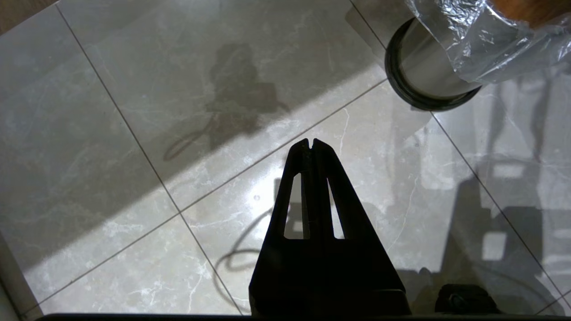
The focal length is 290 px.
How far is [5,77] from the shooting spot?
71.0cm

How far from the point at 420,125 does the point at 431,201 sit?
0.18 m

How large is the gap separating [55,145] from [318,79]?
2.111 feet

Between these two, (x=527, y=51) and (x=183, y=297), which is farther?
(x=183, y=297)

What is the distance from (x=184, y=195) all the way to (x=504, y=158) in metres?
0.74

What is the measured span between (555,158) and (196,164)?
0.82 metres

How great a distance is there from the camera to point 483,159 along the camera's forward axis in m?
0.66

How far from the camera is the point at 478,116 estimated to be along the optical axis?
26.48 inches

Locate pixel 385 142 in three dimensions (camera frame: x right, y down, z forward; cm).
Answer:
(23.2, -4.1, 67.4)

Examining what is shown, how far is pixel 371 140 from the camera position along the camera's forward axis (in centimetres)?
67.5

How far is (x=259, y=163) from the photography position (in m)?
0.68

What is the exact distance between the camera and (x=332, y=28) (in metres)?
0.71

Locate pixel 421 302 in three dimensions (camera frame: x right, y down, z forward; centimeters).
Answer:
(30.0, 31.3, 62.9)

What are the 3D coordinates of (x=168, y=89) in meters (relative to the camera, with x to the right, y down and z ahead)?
(-0.280, -0.169, 0.698)

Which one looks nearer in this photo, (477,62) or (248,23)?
(477,62)

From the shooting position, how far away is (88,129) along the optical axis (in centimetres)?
68.9

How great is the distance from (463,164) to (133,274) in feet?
2.60

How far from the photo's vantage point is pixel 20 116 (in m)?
0.70

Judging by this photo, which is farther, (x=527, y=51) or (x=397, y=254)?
(x=397, y=254)

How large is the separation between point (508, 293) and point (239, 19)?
885 millimetres

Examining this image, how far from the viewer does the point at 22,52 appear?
716 mm
